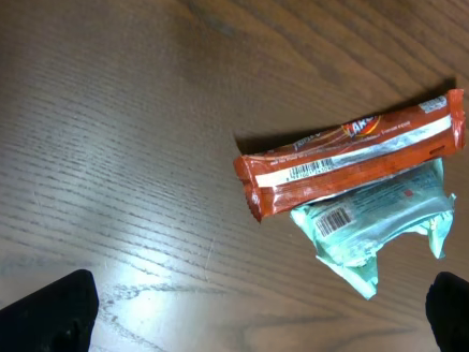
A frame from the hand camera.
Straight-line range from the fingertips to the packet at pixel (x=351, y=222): 16.3cm.
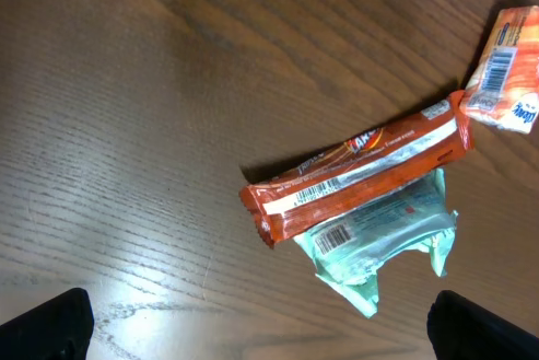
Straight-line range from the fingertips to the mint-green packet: 18.1cm.
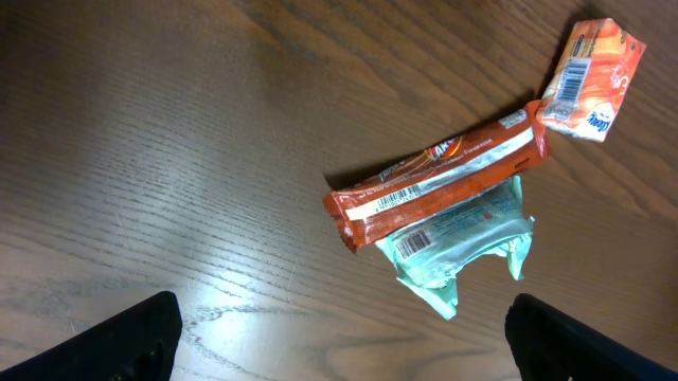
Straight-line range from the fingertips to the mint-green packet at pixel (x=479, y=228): 18.1cm.
